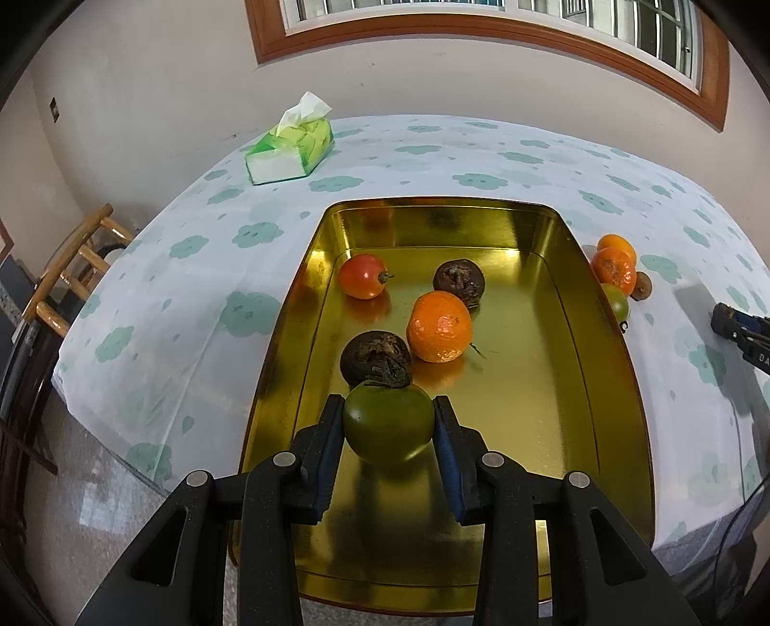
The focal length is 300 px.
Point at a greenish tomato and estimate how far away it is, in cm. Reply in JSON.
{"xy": [386, 422], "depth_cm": 10.1}
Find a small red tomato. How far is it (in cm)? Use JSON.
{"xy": [365, 275], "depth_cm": 19.1}
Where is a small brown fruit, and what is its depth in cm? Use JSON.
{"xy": [461, 277], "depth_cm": 18.5}
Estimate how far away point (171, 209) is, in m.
0.385
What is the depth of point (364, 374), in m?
0.149
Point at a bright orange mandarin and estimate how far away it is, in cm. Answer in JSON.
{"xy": [439, 331], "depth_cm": 15.1}
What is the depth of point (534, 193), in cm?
29.1
